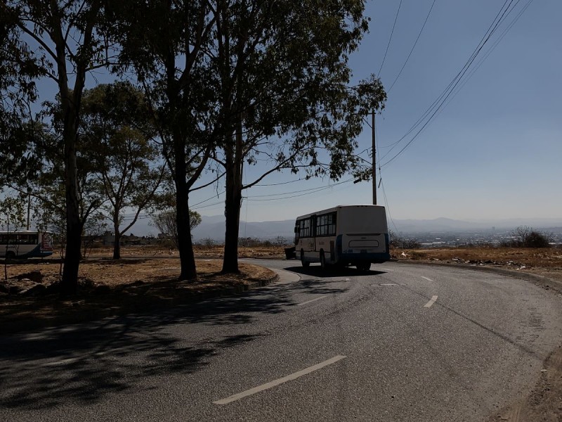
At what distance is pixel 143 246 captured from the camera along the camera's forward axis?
74.9 m

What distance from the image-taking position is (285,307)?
38.5 feet

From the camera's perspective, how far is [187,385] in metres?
5.45

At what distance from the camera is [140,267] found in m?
27.1

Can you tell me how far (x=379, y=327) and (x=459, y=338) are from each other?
1458mm

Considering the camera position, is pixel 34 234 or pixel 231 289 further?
pixel 34 234

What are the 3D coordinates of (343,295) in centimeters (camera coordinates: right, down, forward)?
(176, 236, 1383)

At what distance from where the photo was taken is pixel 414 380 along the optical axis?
18.1 ft

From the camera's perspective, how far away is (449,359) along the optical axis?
6449 mm

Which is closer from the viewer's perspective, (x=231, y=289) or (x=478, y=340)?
(x=478, y=340)

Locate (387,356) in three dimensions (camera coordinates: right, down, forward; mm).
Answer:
(1426, 1953, 6602)

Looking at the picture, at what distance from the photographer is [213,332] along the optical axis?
8695 millimetres

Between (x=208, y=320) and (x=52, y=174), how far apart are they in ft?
90.4

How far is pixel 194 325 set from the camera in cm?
944

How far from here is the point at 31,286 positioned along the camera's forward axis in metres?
16.0

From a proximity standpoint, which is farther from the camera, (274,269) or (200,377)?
(274,269)

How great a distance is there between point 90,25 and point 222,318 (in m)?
8.48

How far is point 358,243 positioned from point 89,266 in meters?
15.4

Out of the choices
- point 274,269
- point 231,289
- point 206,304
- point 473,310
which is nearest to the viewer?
point 473,310

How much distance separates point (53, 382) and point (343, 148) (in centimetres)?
1732

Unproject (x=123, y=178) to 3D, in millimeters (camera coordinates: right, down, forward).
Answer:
(-12003, -2486, 37500)

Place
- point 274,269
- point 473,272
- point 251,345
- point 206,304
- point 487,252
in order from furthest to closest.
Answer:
point 487,252 → point 274,269 → point 473,272 → point 206,304 → point 251,345

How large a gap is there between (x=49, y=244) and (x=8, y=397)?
4352 centimetres
